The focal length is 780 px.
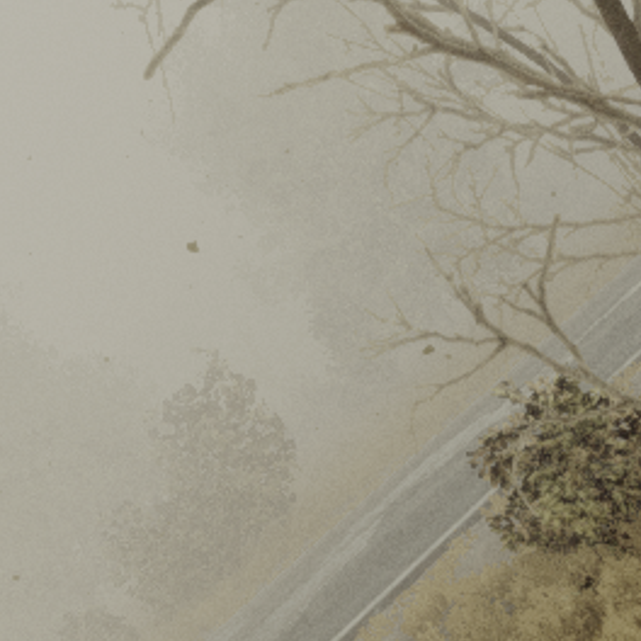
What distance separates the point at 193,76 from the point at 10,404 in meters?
16.5

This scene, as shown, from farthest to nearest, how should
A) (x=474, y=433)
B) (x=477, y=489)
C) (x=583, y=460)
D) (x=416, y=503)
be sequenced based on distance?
(x=474, y=433) > (x=416, y=503) > (x=477, y=489) > (x=583, y=460)

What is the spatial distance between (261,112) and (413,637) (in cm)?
2704

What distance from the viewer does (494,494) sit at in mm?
12088

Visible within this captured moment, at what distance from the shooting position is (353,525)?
16.7m

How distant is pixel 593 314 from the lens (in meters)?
18.7

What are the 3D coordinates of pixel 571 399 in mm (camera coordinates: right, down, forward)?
(2480, 798, 7423)

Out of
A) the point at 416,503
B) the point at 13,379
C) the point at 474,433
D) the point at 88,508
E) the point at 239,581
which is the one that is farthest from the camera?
the point at 88,508

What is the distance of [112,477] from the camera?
3277cm

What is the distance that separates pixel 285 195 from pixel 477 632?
25.0 metres

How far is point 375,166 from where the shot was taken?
3324 cm

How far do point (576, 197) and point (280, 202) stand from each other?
3101 centimetres

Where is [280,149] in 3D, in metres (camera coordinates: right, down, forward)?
(-1.51, -6.76, 33.10)

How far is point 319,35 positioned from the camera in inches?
1252

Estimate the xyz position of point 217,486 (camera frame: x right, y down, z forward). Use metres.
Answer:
(-2.78, 4.63, 21.11)

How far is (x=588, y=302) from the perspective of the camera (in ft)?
69.8

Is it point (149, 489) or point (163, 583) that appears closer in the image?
point (163, 583)

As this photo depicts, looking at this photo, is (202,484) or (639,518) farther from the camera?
(202,484)

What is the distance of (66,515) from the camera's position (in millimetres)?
34930

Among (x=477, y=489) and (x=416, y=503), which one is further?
(x=416, y=503)

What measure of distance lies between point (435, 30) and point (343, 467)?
72.1 ft
